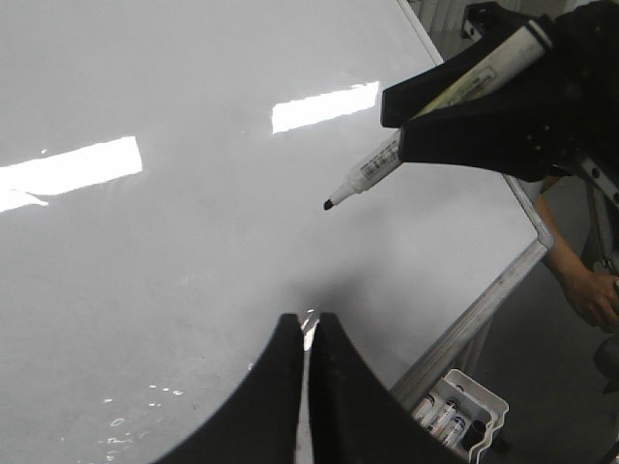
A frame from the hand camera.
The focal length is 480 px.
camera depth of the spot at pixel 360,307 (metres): 0.34
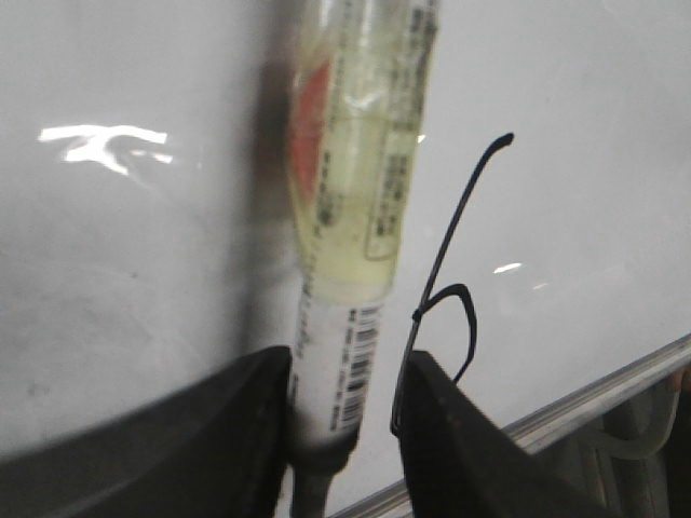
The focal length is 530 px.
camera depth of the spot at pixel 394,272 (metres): 0.10
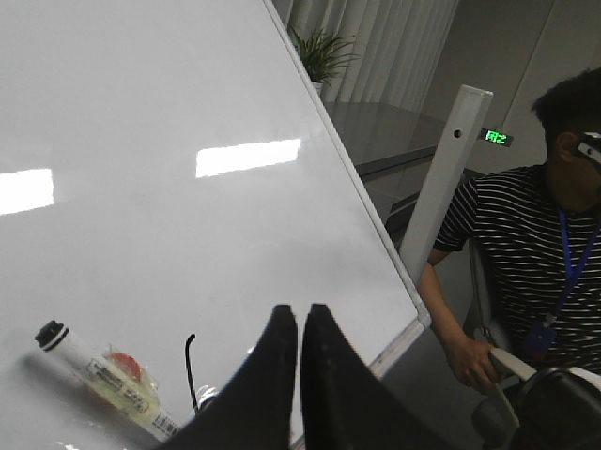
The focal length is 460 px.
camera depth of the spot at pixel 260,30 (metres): 0.58
